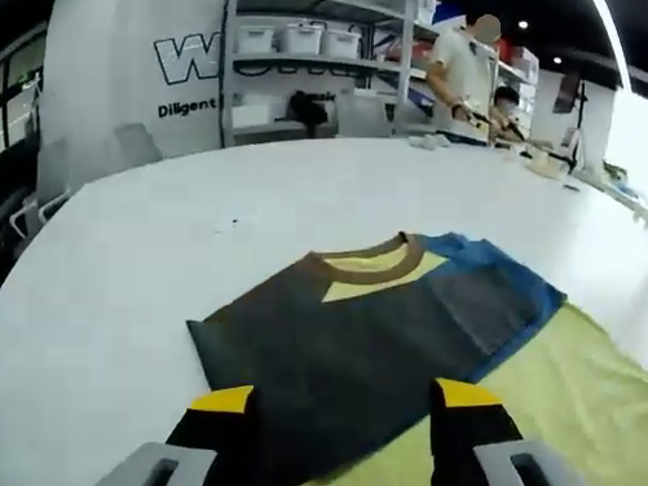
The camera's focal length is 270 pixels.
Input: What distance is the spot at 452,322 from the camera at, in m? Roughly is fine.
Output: It's 0.20 m away.
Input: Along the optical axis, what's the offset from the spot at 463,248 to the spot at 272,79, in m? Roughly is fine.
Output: About 1.91 m further away.
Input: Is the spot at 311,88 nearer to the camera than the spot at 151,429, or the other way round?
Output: The spot at 151,429 sits closer.
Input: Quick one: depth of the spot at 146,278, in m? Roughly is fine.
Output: The depth is 0.25 m.
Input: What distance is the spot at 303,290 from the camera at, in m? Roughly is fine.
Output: Roughly 0.24 m from the viewpoint.
